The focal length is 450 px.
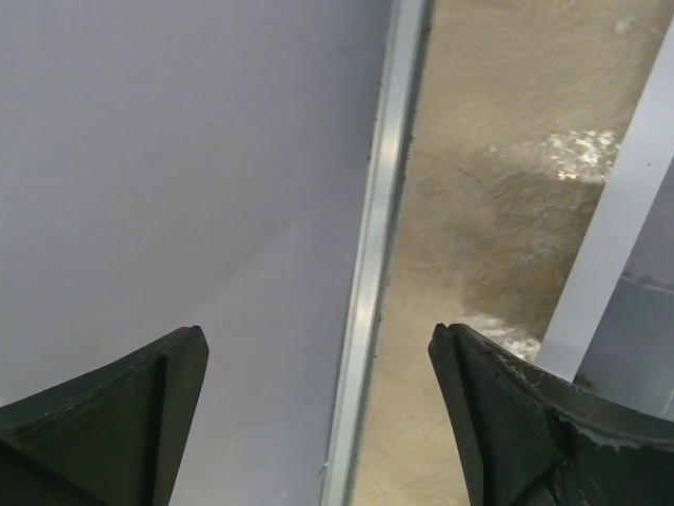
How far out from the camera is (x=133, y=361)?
10.7cm

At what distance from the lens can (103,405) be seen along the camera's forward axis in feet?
0.283

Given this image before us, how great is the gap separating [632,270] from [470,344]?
0.181 feet

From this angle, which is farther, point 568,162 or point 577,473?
point 568,162

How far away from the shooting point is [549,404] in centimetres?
7.9

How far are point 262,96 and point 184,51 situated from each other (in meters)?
0.033

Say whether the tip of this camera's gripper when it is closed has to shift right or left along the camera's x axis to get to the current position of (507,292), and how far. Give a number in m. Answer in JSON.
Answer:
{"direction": "right", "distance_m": 0.063}

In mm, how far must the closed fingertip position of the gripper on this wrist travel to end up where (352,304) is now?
56

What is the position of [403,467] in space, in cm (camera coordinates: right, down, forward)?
(2.9, 9.4, 19.7)

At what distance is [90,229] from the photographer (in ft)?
0.420

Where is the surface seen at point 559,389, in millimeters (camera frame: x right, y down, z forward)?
(44, 27, 88)

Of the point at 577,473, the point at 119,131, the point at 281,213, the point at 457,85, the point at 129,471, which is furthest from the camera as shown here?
the point at 281,213

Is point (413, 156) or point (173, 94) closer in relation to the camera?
point (173, 94)

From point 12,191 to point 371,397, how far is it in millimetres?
153

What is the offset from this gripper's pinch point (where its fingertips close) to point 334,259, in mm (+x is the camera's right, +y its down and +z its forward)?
(3, -23, 52)

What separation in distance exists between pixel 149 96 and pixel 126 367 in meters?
0.076

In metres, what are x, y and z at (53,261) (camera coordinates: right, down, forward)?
(-0.077, 0.002, 0.123)

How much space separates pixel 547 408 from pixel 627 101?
9.4cm

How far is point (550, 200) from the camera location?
140mm

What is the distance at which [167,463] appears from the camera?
11.6 centimetres

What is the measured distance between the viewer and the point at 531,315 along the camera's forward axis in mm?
151

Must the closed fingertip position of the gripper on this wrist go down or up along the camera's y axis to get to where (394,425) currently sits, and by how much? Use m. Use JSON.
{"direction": "down", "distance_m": 0.048}

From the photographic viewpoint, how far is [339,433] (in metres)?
0.223

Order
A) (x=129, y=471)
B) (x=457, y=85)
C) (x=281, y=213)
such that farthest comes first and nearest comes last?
(x=281, y=213) > (x=457, y=85) > (x=129, y=471)

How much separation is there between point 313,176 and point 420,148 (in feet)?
0.169

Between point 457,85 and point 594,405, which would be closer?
point 594,405

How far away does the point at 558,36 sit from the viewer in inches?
5.11
